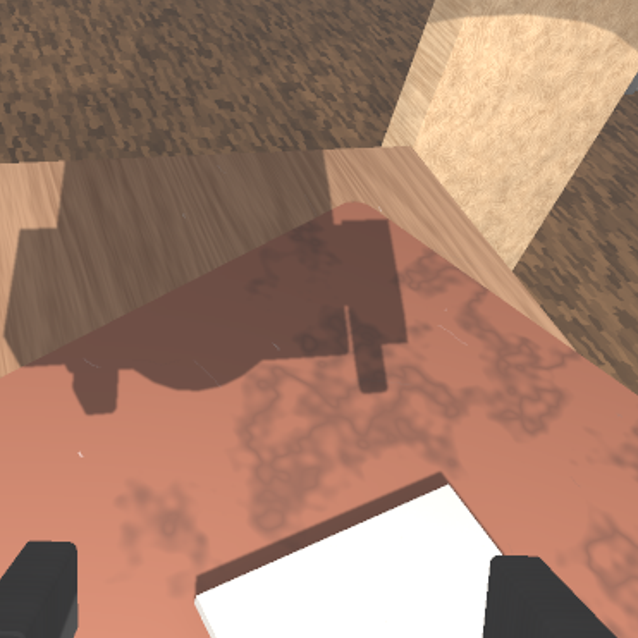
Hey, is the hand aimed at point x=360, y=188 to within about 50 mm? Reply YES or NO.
NO.
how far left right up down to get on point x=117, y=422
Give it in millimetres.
54 mm left / 6 mm up.
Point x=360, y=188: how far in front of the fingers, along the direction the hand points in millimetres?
262 mm.
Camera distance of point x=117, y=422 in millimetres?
252 mm.
